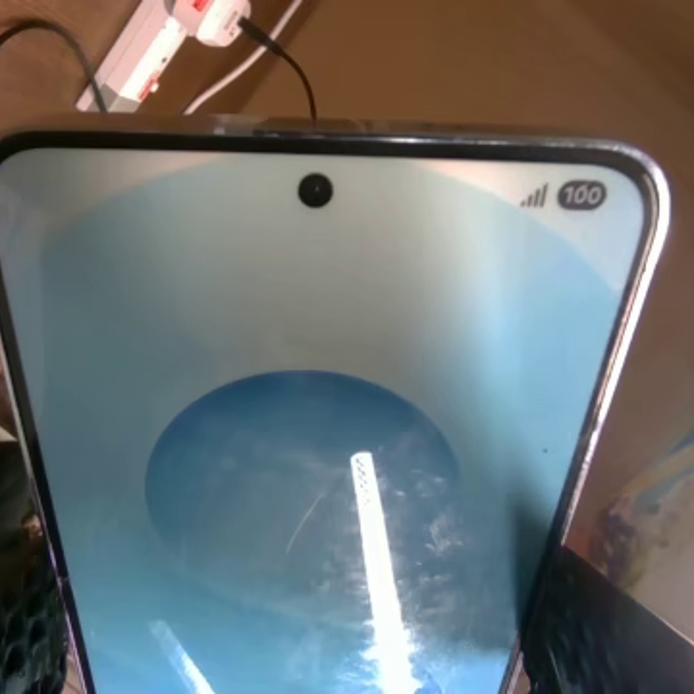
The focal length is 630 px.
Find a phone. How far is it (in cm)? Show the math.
Position in the image: (313, 311)
Edge pixels: (15, 410), (605, 406)
Size in pixels = √((605 - 15)² + (410 - 406)²) = 590 px
Physical size ≈ 7.3 cm
Distance from the camera = focal length · physical size / size in pixels = 630 · 7.3 / 590 = 7.8 cm
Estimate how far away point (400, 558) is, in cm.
8.8
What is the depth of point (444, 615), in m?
0.093
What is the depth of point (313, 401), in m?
0.078
